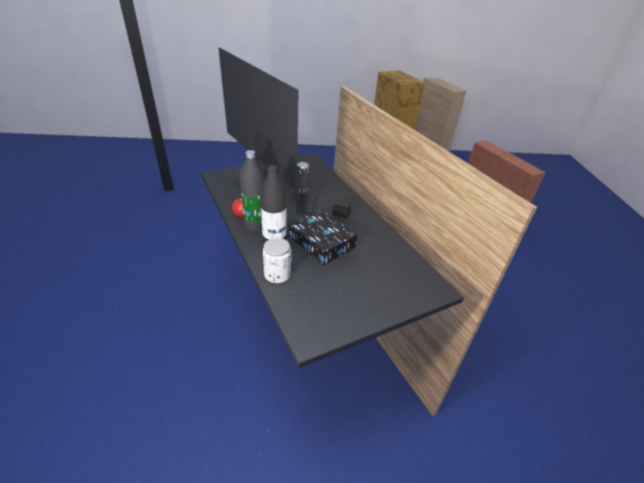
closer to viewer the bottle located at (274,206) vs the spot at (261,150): the bottle located at (274,206)
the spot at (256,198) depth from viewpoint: 1.42 metres
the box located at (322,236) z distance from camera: 1.40 metres
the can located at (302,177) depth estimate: 1.68 metres
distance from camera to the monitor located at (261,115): 1.52 metres
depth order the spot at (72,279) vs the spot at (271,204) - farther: the spot at (72,279)
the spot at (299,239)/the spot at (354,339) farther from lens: the spot at (299,239)
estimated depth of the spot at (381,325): 1.18 metres
